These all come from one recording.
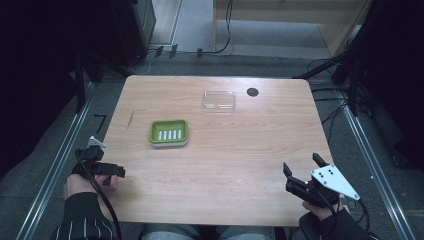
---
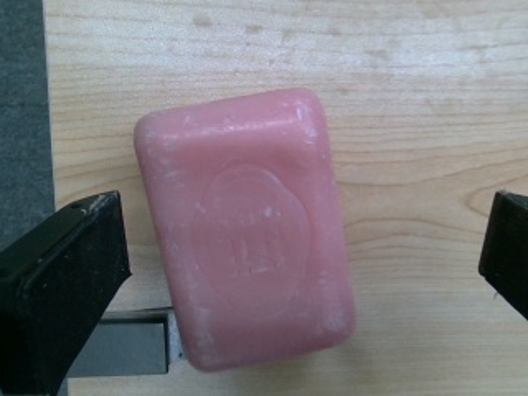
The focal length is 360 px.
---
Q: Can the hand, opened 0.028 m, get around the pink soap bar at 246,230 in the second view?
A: No.
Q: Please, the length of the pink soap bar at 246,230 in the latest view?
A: 0.073 m.
